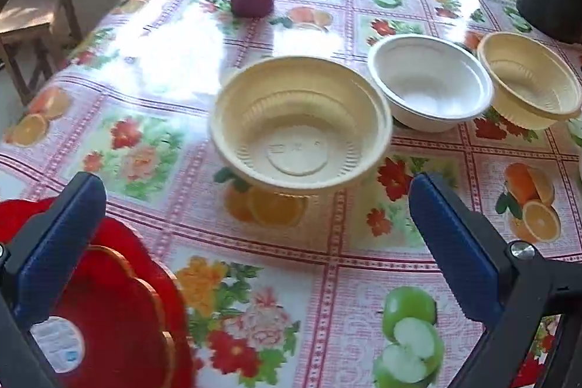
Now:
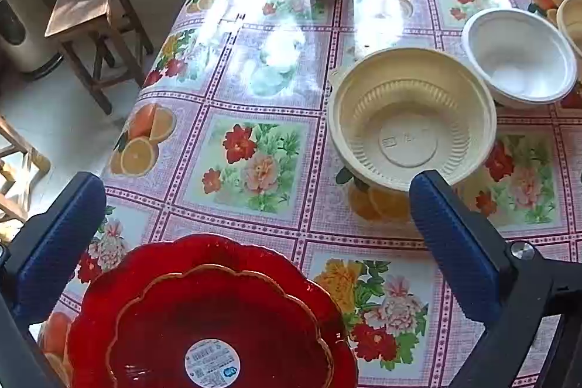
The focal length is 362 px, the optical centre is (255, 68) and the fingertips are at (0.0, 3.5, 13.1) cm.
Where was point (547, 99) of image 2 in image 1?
[455, 120]
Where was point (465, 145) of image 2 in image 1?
[357, 159]
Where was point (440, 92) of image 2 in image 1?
[337, 106]
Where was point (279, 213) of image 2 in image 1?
[150, 202]
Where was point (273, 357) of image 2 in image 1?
[117, 349]
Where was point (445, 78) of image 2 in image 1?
[344, 92]
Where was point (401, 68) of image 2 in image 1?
[299, 79]
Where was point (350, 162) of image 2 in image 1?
[232, 162]
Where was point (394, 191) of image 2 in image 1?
[277, 196]
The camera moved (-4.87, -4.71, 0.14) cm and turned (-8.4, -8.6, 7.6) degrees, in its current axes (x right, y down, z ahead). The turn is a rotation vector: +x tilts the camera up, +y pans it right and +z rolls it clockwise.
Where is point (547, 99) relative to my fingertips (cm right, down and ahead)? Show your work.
In image 1: (455, 120)
Lens distortion: too large to triangulate
Estimated depth: about 23.3 cm
Right of the camera: about 24.9 cm
Down from the camera: about 2.6 cm
Offset = (right, down, depth) - fingertips = (24.9, 2.6, 23.3) - (0.0, 3.5, 13.1) = (24.9, -0.9, 10.2) cm
Is that point where the fingertips would close? no
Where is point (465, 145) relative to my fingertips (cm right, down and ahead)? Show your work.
In image 1: (357, 159)
Lens distortion: too large to triangulate
Estimated depth: about 26.7 cm
Right of the camera: about 18.0 cm
Down from the camera: about 6.6 cm
Offset = (right, down, depth) - fingertips = (18.0, 6.6, 26.7) - (0.0, 3.5, 13.1) = (18.0, 3.1, 13.6) cm
Is that point where the fingertips would close? no
